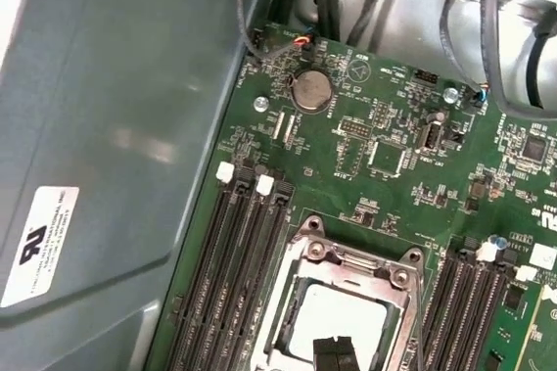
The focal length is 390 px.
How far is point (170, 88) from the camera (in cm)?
14.0
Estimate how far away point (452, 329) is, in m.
0.202
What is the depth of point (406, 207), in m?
0.206
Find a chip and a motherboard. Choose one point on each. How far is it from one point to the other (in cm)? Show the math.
Chip: at (533, 151), depth ~ 20.6 cm
Motherboard: at (379, 209), depth ~ 20.6 cm
Gap in the image plane ~ 8.9 cm
Depth gap = 20.6 - 20.6 = 0.0 cm
Straight-line distance = sqrt(gap in the image plane**2 + depth gap**2) = sqrt(8.9**2 + 0.0**2) = 8.9 cm
